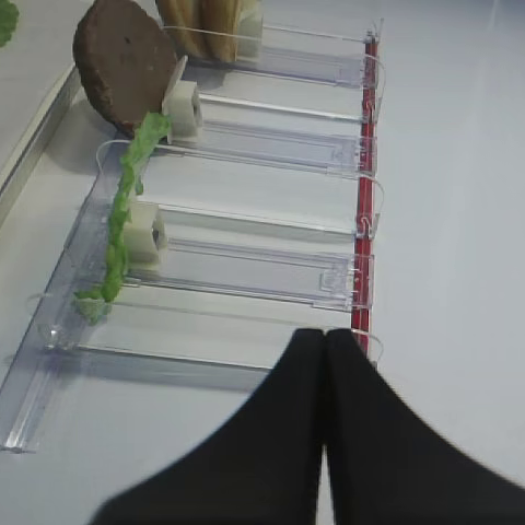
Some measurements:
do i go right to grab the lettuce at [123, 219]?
no
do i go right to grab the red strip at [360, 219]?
yes
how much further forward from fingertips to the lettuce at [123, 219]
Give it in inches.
4.7 inches
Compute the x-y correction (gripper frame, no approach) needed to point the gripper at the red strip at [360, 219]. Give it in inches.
1.0 inches right, 2.0 inches down
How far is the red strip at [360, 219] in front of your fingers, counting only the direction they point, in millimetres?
249 millimetres
